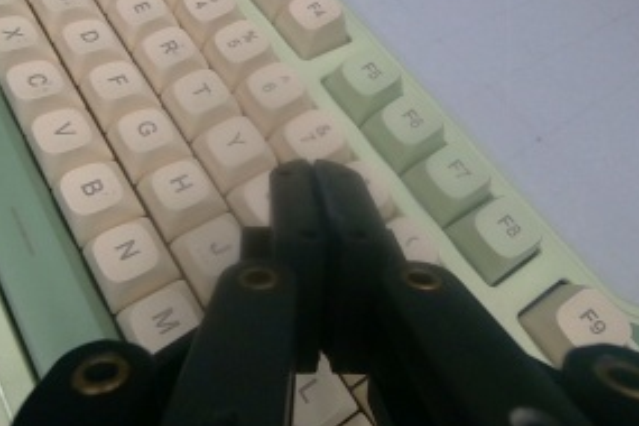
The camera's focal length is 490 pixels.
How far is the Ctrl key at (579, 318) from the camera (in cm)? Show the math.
Actual size ≈ 2.0 cm
Edges: (530, 333), (617, 308)
Size in pixels = √((617 − 530)² + (333 − 308)²) = 91 px
Depth = focal length × actual size ÷ size in pixels = 490 × 2.0 ÷ 91 = 10.8 cm
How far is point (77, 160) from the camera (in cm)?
12.1
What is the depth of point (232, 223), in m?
0.118
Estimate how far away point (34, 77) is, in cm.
13.0
